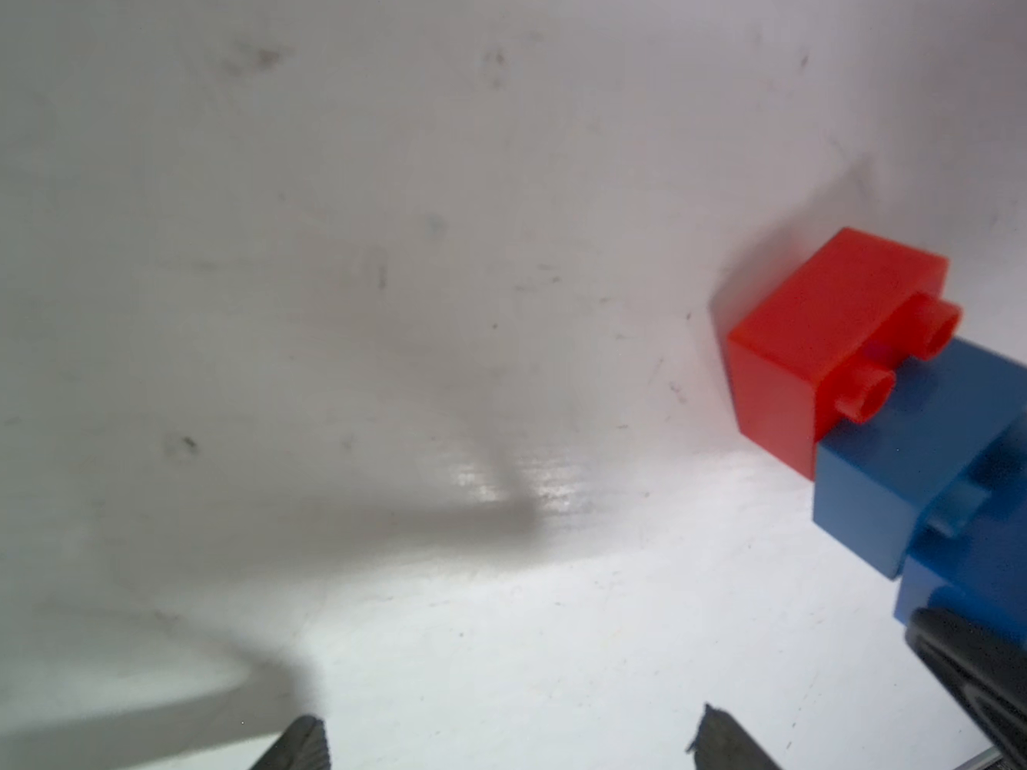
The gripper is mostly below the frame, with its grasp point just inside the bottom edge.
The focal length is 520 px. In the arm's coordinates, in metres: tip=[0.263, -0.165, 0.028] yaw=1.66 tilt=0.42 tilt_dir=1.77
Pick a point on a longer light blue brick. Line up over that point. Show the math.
Longer light blue brick: at (910, 471)
Spot straight below the gripper: (480, 660)
Offset right in the image ≈ 0.067 m
Offset up in the image ≈ 0.045 m
Image right, in the arm's axes = (cos(yaw), sin(yaw)) = (cos(1.66), sin(1.66)) = (-0.089, 0.996)
Image up, in the arm's axes = (-sin(yaw), cos(yaw)) = (-0.996, -0.089)
Move = offset right × image right + offset up × image up = 0.067 × (-0.089, 0.996) + 0.045 × (-0.996, -0.089) = (-0.051, 0.063) m
Goal = tip + move = (0.263, -0.165) + (-0.051, 0.063) = (0.212, -0.102) m
Distance to move = √((-0.051)² + 0.063²) = 0.081 m
Lined up before the move (within 0.02 m)? 0.081 ≥ 0.02, so no
